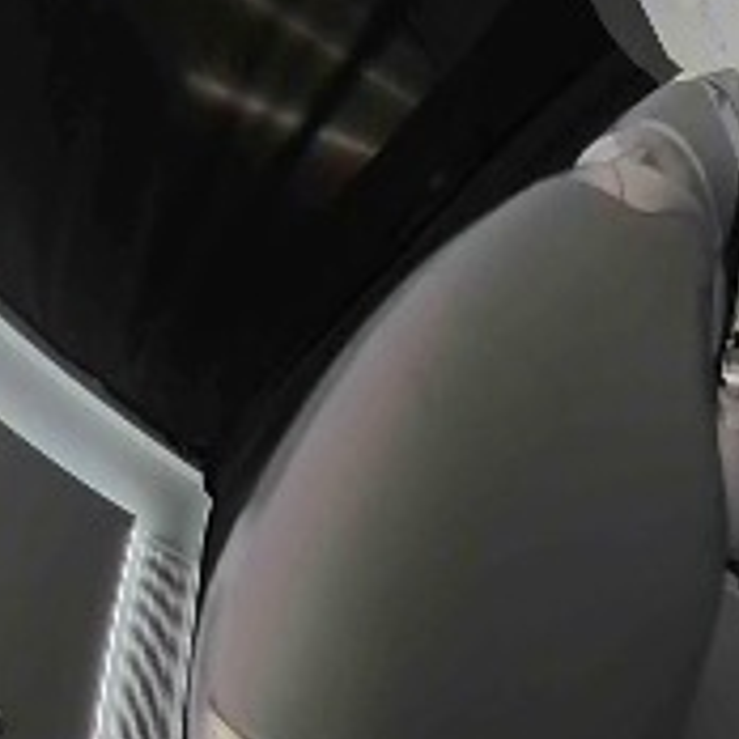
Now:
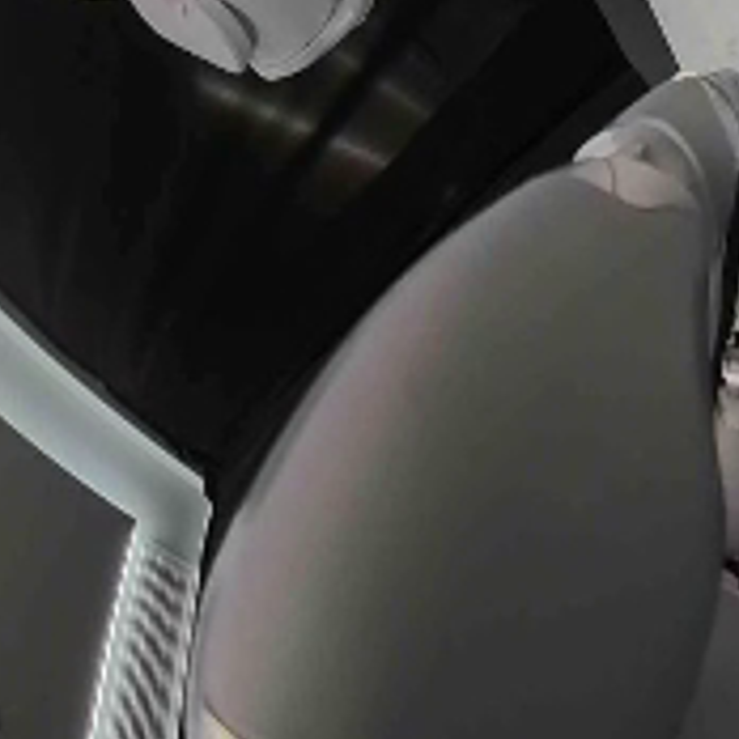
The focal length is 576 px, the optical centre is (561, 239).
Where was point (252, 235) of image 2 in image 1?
[244, 227]
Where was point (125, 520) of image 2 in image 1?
[124, 517]
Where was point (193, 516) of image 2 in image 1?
[193, 511]
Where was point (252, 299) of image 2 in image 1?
[245, 291]
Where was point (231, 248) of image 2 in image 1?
[223, 241]
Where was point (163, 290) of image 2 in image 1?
[157, 287]
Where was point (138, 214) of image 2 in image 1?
[130, 211]
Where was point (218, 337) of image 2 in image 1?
[213, 331]
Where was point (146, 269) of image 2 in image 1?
[140, 266]
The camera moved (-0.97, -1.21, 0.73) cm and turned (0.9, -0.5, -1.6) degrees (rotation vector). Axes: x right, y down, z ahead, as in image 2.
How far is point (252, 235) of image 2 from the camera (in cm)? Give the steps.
In image 1: (244, 227)
Lens distortion: too large to triangulate
Depth ~ 96.0 cm
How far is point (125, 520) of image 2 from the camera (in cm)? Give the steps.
In image 1: (124, 517)
Lens distortion: too large to triangulate
Depth ~ 103.4 cm
